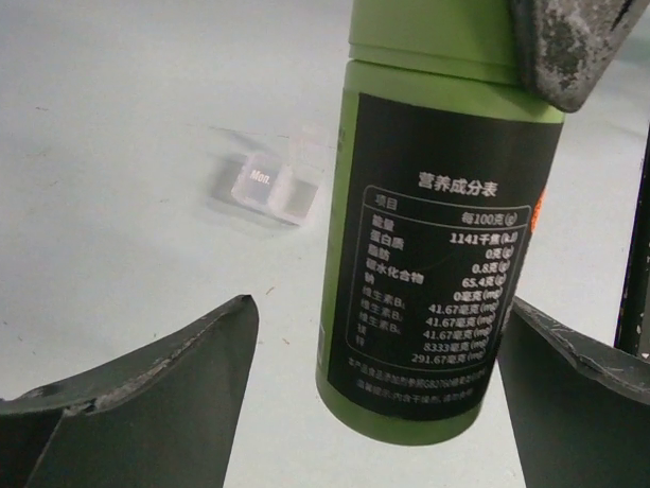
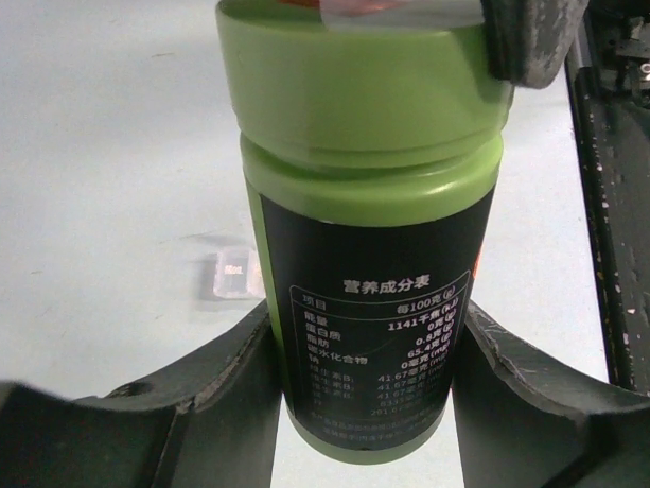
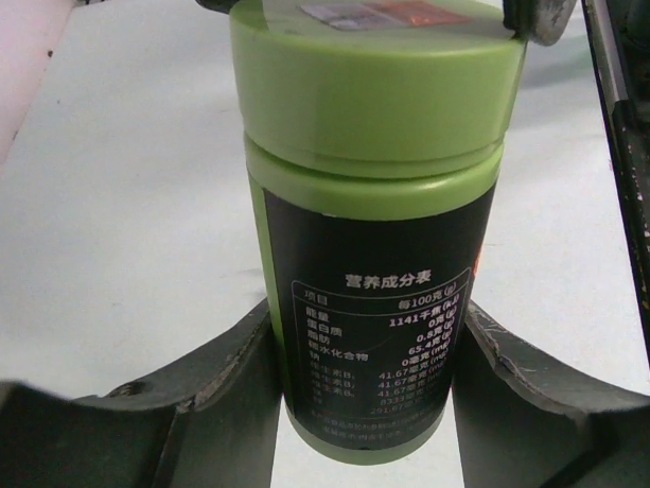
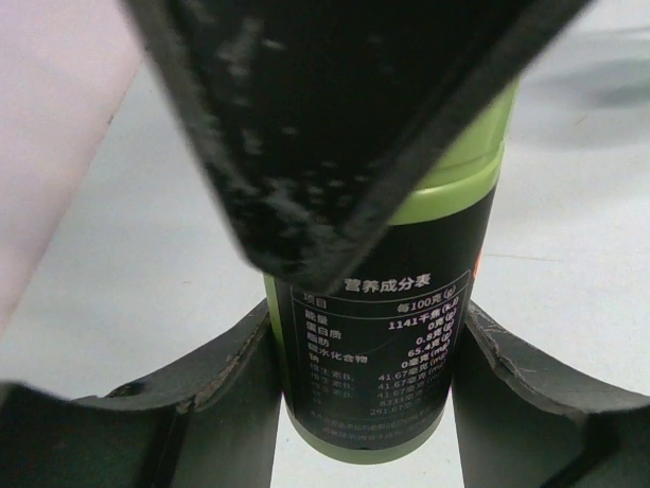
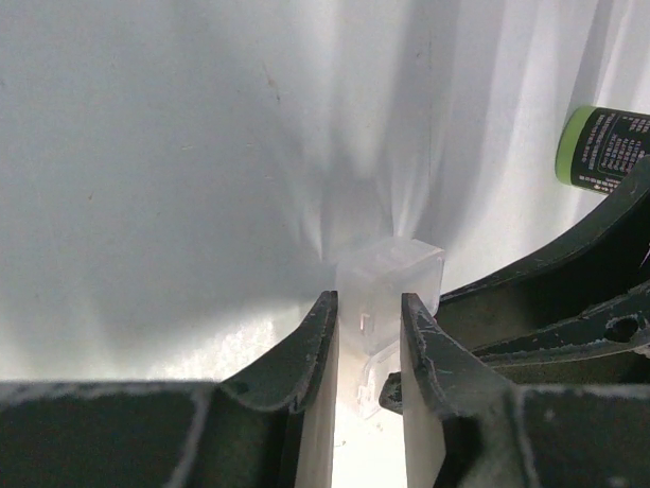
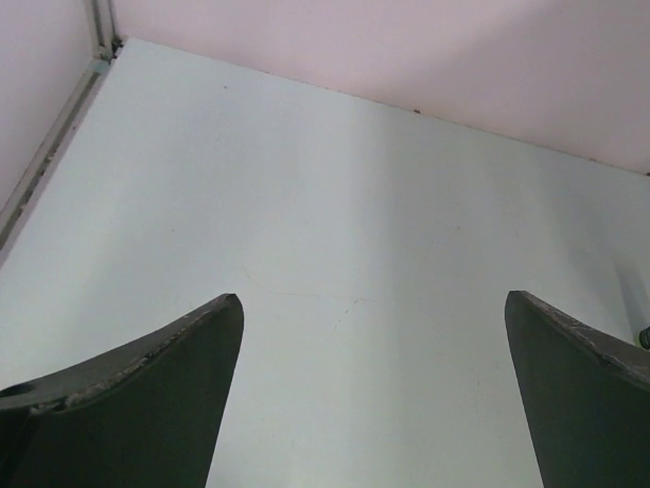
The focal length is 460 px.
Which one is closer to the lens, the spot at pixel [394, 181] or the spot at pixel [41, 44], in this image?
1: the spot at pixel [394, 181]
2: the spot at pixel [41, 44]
2
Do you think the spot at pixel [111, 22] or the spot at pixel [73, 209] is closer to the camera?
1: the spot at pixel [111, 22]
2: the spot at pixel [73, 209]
2
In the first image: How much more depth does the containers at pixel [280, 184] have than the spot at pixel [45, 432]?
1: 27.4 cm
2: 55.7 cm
1
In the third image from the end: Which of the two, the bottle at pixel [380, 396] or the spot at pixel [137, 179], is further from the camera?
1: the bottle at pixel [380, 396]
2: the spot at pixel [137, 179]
2
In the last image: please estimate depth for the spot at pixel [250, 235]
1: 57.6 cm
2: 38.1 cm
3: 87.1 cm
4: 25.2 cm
1
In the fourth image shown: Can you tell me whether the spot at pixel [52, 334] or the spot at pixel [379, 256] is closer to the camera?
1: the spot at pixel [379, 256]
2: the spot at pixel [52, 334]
1
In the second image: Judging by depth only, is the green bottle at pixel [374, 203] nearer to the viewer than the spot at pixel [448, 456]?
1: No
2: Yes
2
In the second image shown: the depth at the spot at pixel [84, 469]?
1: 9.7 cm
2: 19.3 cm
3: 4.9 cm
3
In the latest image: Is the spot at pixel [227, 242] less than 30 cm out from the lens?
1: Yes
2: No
2
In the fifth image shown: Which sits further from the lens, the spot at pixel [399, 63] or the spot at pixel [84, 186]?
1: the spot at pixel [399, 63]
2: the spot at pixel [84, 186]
1
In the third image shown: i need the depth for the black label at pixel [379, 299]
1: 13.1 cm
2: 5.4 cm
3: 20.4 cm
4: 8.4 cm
4
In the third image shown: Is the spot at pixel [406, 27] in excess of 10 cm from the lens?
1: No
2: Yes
1
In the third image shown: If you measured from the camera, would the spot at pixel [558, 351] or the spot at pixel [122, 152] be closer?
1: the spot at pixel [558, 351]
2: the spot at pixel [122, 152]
1
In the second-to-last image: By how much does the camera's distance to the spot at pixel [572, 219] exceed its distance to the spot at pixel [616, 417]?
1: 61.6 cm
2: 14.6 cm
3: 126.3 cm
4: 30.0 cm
4
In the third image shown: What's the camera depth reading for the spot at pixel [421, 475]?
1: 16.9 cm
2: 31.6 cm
2
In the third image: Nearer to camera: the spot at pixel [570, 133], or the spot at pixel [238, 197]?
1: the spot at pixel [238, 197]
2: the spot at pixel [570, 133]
2
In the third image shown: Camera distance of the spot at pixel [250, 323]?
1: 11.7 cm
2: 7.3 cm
1
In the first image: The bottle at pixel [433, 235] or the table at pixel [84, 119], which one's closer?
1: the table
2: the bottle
2
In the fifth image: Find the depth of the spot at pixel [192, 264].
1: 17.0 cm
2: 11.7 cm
2
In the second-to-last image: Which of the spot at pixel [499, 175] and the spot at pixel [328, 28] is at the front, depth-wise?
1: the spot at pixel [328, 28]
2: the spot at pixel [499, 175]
1
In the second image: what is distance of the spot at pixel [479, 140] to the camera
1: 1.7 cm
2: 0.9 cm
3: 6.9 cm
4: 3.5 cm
3
